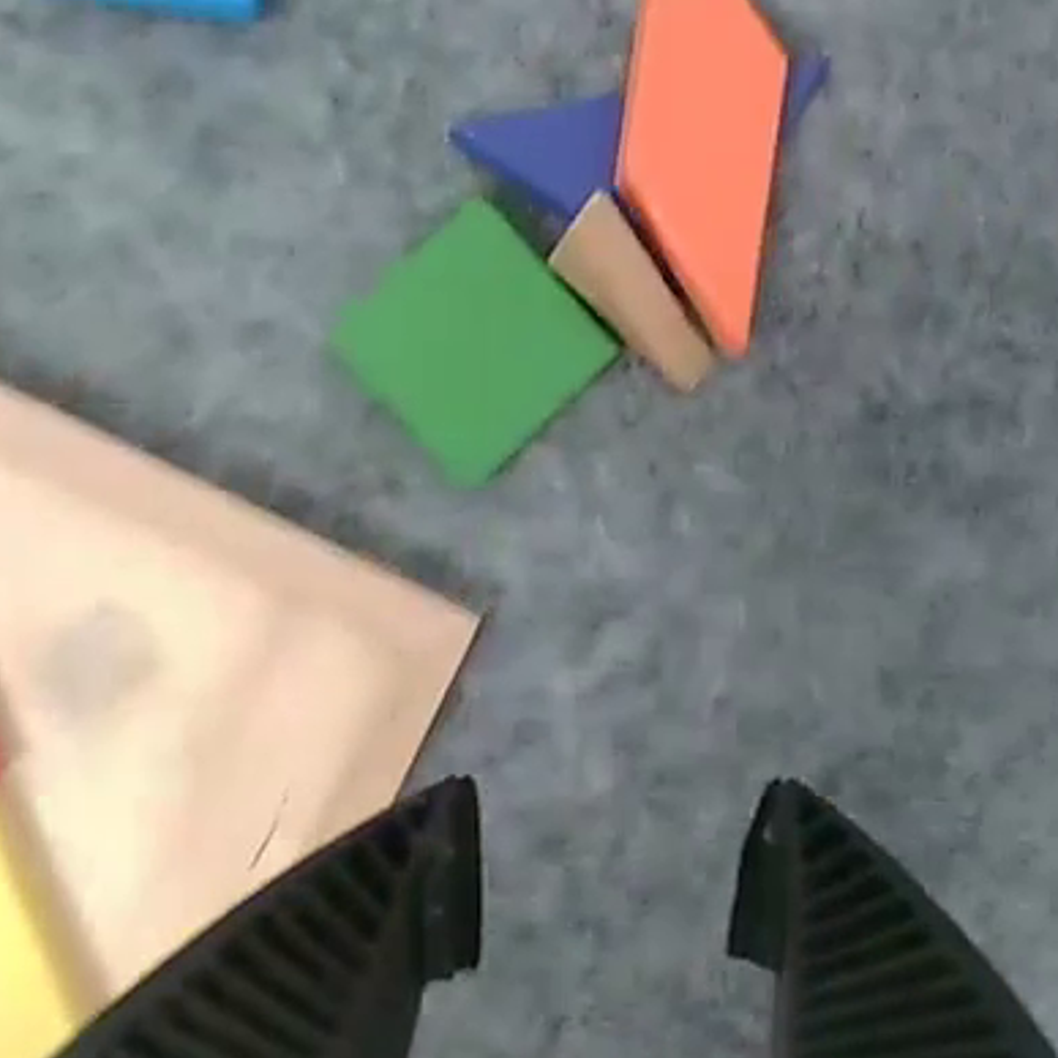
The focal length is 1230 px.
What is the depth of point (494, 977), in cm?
23.1
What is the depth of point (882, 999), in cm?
9.6
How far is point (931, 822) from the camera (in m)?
0.241
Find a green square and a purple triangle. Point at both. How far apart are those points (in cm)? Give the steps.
Green square: pixel (473, 342), depth ≈ 20.8 cm
Purple triangle: pixel (552, 156), depth ≈ 20.9 cm
Gap in the image plane ≈ 3.4 cm
Depth gap = 20.9 − 20.8 = 0.1 cm
Distance = √(gap in the image plane² + depth gap²) = √(3.4² + 0.1²) = 3.4 cm
